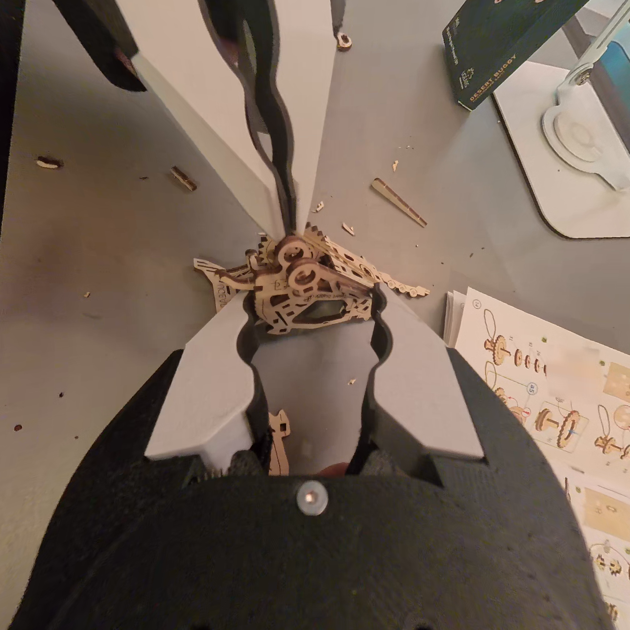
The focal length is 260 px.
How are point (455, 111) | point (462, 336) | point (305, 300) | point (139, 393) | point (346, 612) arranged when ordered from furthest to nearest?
point (455, 111) > point (462, 336) > point (305, 300) > point (139, 393) > point (346, 612)

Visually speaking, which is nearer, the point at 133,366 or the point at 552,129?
the point at 133,366

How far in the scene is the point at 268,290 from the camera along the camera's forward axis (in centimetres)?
11.6

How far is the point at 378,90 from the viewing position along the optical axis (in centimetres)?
23.6

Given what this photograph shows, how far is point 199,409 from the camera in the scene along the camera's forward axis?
70 millimetres

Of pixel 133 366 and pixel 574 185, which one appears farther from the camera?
pixel 574 185

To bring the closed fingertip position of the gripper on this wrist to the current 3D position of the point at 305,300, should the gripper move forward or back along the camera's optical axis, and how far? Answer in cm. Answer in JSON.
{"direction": "back", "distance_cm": 2.3}

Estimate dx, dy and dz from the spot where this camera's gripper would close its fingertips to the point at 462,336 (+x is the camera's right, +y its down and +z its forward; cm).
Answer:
(9.2, 2.9, 1.3)

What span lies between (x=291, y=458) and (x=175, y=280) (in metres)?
0.12

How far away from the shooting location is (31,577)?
0.04 m

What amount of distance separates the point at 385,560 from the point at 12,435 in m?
0.16

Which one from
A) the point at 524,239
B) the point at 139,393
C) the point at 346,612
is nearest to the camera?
the point at 346,612

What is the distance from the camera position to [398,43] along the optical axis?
0.858ft

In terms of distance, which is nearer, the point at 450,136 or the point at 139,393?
the point at 139,393

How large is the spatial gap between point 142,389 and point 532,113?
41.4cm

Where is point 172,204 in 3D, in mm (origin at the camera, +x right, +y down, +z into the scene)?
(-88, -68, 163)

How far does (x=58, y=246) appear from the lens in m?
0.14

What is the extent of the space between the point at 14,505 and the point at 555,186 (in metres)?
0.44

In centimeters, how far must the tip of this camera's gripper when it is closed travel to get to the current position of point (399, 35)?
30.1

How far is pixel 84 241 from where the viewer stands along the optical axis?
14.5cm

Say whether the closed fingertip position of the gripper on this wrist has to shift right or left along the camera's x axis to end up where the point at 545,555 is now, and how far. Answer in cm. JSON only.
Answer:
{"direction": "right", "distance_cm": 3.9}

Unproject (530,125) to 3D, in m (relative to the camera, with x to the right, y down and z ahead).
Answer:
(0.221, -0.195, 0.271)

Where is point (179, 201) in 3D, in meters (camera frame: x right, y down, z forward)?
(-0.084, -0.071, 0.164)

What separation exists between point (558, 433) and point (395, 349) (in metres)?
0.17

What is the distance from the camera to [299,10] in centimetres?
7.5

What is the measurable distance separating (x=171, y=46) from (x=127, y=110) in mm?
152

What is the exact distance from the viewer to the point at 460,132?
248 mm
